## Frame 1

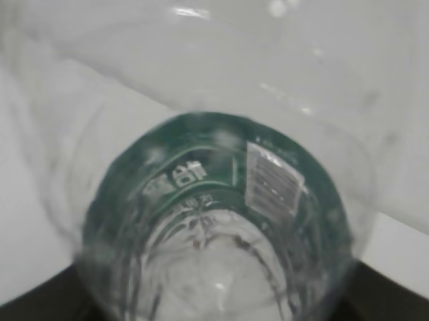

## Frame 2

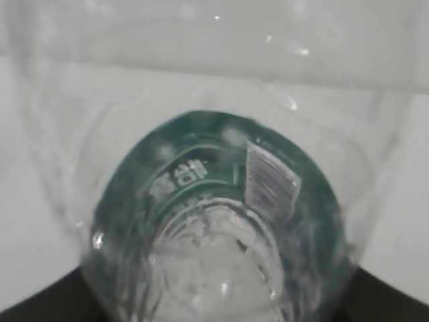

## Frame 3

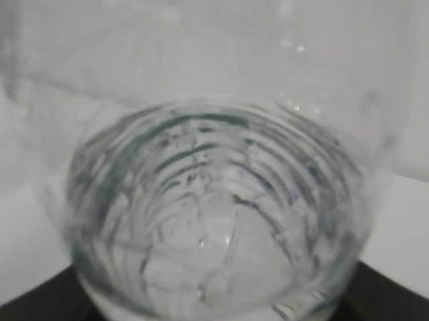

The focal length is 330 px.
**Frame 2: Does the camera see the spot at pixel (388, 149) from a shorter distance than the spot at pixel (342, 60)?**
yes

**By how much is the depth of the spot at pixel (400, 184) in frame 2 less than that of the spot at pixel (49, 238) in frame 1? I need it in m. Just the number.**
0.062

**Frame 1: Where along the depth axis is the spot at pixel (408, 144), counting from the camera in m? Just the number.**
0.422

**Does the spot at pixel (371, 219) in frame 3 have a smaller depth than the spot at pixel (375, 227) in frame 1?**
yes

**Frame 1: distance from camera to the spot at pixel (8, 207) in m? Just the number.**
0.403

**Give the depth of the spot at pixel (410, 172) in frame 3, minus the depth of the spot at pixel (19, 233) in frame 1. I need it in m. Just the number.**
0.092

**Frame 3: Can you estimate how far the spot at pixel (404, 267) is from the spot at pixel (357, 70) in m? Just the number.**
0.246

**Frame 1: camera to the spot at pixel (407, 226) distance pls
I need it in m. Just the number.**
0.473

